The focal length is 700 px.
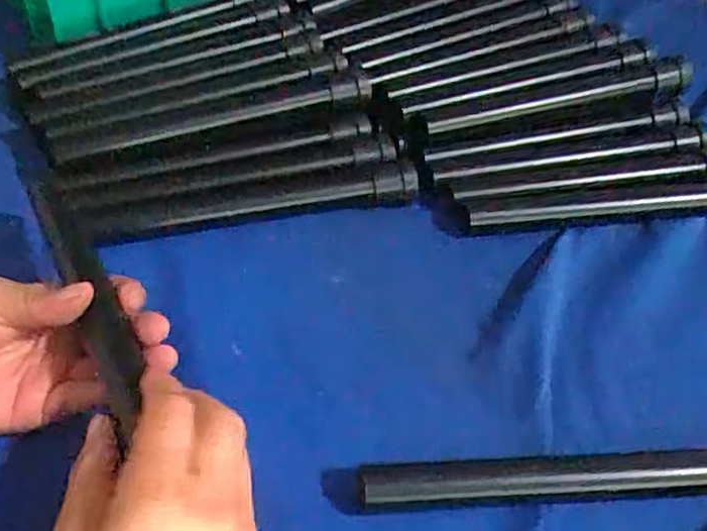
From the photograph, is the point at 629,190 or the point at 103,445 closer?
the point at 103,445

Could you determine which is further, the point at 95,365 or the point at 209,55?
the point at 209,55

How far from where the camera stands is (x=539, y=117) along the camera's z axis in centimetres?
59.3

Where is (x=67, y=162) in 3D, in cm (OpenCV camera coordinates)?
(-21.8, -7.9, 53.3)

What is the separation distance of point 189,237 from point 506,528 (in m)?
0.276

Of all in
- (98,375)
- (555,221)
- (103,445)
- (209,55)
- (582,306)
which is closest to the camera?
(103,445)

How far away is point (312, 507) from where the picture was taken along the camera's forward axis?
36.9 centimetres

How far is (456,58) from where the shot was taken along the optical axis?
63.6 cm

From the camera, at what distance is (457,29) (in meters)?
0.665

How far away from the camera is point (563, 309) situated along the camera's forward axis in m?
0.481

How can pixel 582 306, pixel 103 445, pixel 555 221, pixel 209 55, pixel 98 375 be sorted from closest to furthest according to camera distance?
pixel 103 445 → pixel 98 375 → pixel 582 306 → pixel 555 221 → pixel 209 55

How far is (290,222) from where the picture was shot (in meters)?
0.514

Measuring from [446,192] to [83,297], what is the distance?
0.289 meters

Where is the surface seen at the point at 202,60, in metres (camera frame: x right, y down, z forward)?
(-0.129, -0.175, 0.598)

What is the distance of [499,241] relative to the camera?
51.6cm

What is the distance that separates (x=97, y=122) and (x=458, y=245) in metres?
0.291

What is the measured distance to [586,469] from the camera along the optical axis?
0.374m

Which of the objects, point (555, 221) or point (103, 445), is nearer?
point (103, 445)

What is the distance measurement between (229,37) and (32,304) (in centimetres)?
34.4

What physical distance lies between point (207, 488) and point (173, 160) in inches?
12.35

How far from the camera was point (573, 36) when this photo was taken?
2.214 feet

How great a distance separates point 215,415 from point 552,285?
27.4 cm

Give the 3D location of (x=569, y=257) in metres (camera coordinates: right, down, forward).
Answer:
(0.154, -0.005, 0.507)
